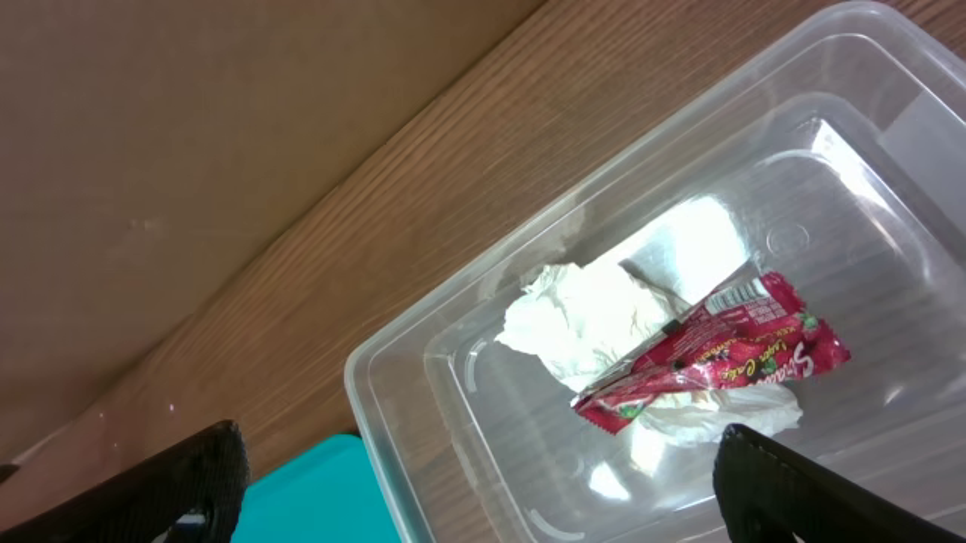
L/R offset to the red wrapper at (749, 340) from the tips?
0.137 metres to the right

How far does the TCP still need to travel forward to reach the level of the red wrapper at (749, 340)?
0.140 metres

